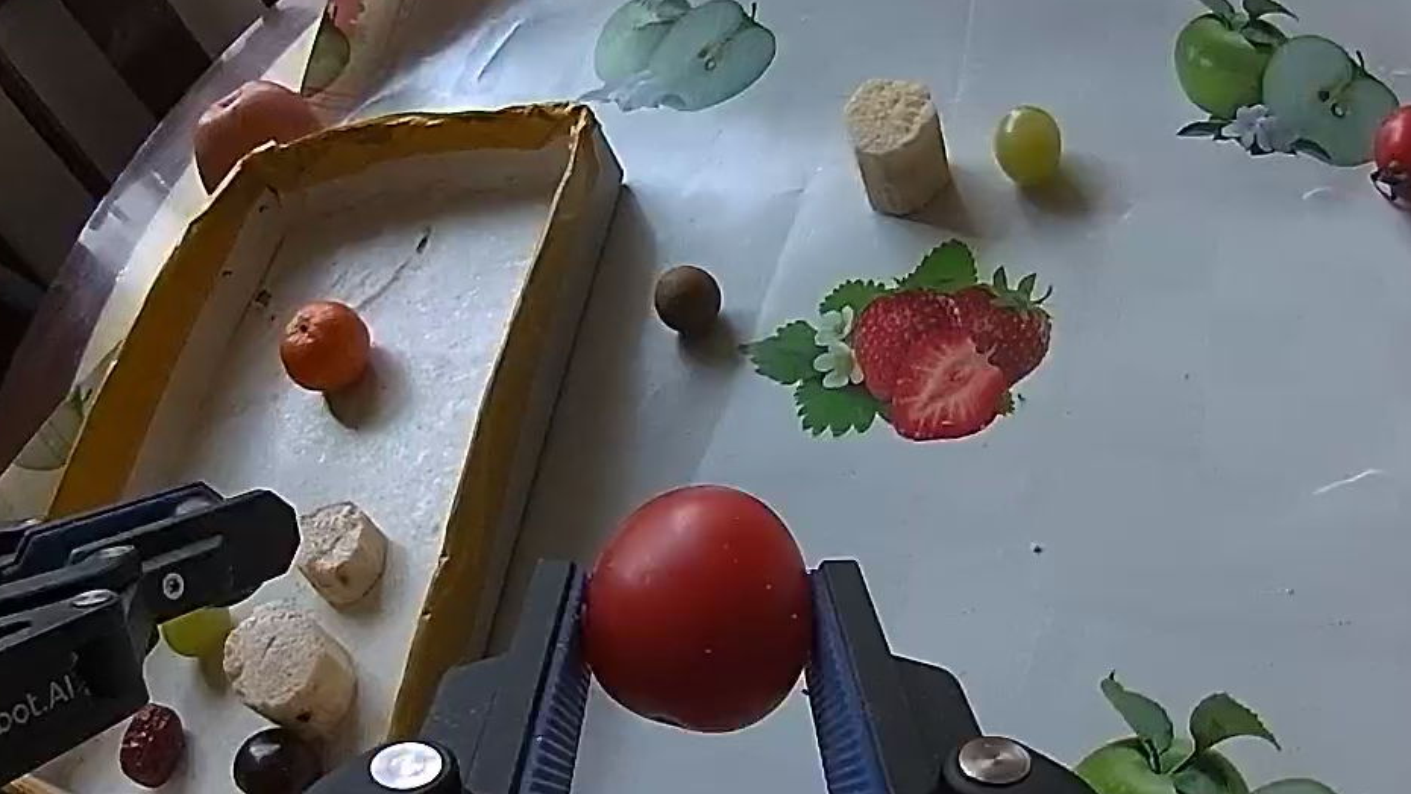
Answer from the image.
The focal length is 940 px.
### Looking from the bottom of the picture upward, is the green grape at pixel [1027, 144] seen later than the brown longan at pixel [686, 301]?
yes

### In standard image pixel coordinates, would the check x(the green grape at pixel [1027, 144]) > x(the red tomato at pixel [701, 609]) pass?
yes

### If a level laser beam moves upward across the image from its bottom, which of the red tomato at pixel [701, 609] or the brown longan at pixel [686, 301] does it cross first?
the red tomato

### From the camera's view, which of the two is not the leftmost: the red tomato at pixel [701, 609] or the green grape at pixel [1027, 144]?
the green grape

### Sweeping a ruler's edge bottom-to-top across the picture, which object does it meet first, the red tomato at pixel [701, 609] or the green grape at pixel [1027, 144]?
the red tomato

